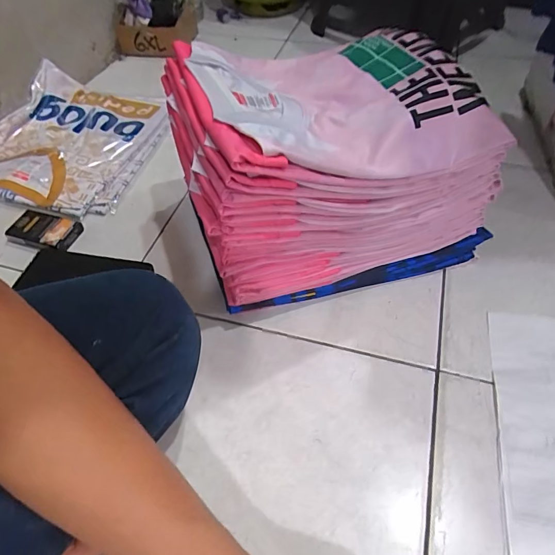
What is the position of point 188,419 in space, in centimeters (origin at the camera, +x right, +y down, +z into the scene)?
(-9.2, 14.6, 41.7)

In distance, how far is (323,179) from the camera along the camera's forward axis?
35.5 centimetres

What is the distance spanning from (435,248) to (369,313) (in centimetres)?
11.2

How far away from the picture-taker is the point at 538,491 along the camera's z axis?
0.357 meters

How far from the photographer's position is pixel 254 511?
0.367m

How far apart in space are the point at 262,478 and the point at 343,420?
0.097 metres

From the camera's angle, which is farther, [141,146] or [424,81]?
[141,146]

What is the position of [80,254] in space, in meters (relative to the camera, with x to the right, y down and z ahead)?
(-0.271, -0.032, 0.554)

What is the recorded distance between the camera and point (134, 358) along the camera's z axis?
0.302m

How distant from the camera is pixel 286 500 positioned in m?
0.370

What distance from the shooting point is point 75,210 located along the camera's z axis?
60.3 centimetres

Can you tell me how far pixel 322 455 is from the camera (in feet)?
1.289

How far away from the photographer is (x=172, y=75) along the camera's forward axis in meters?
0.450

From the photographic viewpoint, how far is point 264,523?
36.0 cm

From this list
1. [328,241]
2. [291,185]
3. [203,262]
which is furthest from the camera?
[203,262]

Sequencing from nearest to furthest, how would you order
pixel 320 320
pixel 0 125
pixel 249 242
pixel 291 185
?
pixel 291 185 < pixel 249 242 < pixel 320 320 < pixel 0 125

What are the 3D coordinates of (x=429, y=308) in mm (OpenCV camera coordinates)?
(178, 37, 473)

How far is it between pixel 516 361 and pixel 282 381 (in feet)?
0.825

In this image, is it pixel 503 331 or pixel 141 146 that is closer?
pixel 503 331

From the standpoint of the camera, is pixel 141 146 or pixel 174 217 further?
pixel 141 146

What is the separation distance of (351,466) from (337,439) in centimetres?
2.8

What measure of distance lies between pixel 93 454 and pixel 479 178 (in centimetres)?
41.5

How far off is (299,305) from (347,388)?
0.389 ft
